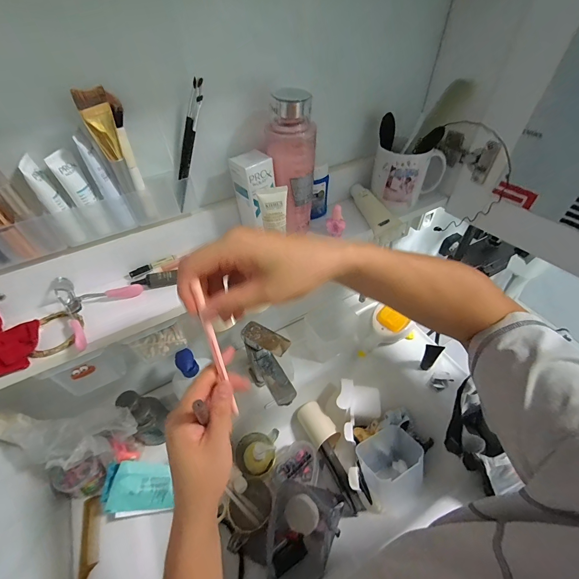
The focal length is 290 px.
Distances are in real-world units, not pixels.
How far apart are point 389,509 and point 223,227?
611mm

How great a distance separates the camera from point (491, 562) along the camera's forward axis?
8.12 inches

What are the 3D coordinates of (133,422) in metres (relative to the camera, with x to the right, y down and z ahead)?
(-0.258, 0.219, 0.483)

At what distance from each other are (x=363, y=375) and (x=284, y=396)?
10.66 inches

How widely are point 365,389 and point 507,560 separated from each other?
0.511 metres

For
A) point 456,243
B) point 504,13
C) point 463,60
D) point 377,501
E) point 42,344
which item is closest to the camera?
point 42,344

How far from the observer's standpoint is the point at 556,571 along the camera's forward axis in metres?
0.175

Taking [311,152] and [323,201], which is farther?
[323,201]

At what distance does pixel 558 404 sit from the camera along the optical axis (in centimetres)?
21.0

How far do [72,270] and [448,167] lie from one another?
60.9cm

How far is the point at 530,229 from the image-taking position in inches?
16.74

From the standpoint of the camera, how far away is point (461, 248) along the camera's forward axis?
2.624 ft

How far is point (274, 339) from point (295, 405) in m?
0.277

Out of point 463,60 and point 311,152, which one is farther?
point 463,60

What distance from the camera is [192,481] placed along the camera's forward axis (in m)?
0.238

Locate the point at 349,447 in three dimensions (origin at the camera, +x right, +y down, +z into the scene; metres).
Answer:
(0.138, 0.362, 0.669)

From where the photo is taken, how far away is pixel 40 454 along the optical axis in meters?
0.406

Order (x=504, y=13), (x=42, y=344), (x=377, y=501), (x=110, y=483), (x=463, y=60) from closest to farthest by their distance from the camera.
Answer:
(x=42, y=344), (x=504, y=13), (x=463, y=60), (x=110, y=483), (x=377, y=501)

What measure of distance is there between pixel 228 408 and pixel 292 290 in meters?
0.122

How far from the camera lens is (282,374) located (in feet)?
1.883

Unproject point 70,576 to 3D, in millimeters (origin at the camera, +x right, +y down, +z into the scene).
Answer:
(-346, 454, 462)

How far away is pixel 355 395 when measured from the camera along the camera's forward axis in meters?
0.688
